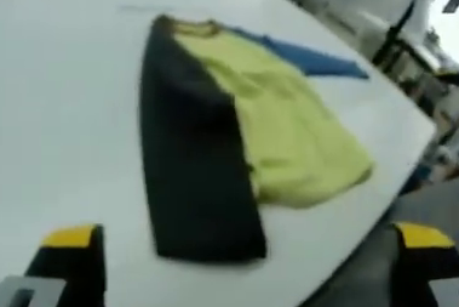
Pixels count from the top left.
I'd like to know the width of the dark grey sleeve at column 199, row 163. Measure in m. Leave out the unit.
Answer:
0.11
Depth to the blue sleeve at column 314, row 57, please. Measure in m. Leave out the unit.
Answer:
0.60
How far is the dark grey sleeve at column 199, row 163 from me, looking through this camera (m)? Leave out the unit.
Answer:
0.25
